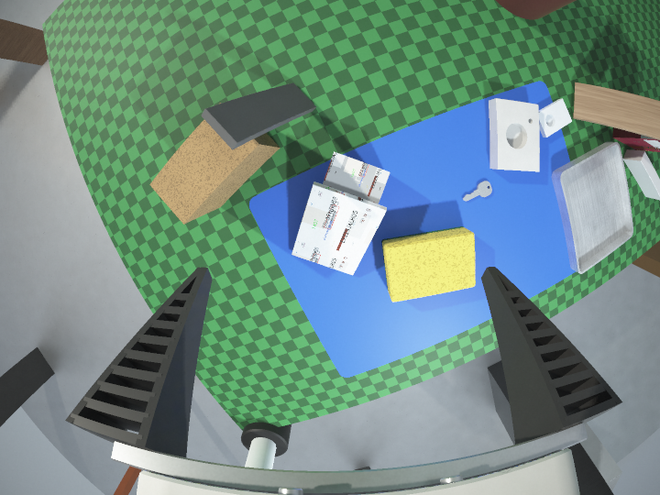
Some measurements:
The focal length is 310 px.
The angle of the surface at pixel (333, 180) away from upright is 90°.
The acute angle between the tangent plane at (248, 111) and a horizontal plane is 61°.
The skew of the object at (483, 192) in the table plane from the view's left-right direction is 26°.
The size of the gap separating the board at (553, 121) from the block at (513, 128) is 5 mm.
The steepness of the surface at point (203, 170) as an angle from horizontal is 0°.
